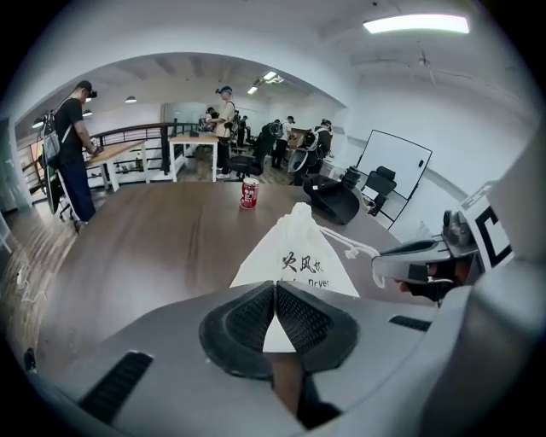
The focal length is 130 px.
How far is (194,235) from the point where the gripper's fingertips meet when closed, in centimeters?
25.4

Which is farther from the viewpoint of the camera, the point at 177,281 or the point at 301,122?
the point at 301,122

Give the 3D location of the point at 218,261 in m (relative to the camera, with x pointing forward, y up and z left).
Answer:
(0.237, -0.088, 0.110)

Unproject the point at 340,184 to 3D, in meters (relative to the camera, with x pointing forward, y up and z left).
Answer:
(0.524, 0.145, -0.297)

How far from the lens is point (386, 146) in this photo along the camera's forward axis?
1.67 meters

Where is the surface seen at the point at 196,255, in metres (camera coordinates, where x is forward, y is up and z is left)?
(0.233, -0.078, 0.158)

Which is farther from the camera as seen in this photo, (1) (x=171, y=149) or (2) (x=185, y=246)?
(1) (x=171, y=149)

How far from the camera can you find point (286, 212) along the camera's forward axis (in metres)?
0.44

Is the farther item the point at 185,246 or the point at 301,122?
the point at 301,122

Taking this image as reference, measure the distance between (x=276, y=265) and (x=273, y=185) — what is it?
49.2cm

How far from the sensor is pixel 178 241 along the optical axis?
0.25m

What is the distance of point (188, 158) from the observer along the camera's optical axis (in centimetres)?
233.5

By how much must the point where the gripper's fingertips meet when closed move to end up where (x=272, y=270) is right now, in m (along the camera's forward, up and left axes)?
(0.061, -0.020, 0.010)

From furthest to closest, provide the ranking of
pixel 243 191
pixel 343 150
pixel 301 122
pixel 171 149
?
1. pixel 301 122
2. pixel 343 150
3. pixel 171 149
4. pixel 243 191

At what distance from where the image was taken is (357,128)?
85.88 inches

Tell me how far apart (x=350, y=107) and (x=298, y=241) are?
352.5 centimetres

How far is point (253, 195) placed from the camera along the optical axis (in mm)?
383

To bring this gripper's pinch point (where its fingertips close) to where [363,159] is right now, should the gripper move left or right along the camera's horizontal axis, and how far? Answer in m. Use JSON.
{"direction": "right", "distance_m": 1.754}

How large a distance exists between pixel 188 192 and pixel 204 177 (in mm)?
2159

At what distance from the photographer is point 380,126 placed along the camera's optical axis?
175.3 cm

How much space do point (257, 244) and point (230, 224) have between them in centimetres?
9.3

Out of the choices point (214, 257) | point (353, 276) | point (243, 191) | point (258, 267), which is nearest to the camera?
point (258, 267)

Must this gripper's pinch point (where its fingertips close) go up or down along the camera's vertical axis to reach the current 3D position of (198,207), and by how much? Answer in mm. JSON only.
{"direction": "up", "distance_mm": 82}

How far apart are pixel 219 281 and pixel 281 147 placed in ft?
13.19

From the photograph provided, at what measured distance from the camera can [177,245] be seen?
0.777ft

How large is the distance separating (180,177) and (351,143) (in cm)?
366.2

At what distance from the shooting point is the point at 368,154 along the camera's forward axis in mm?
1997
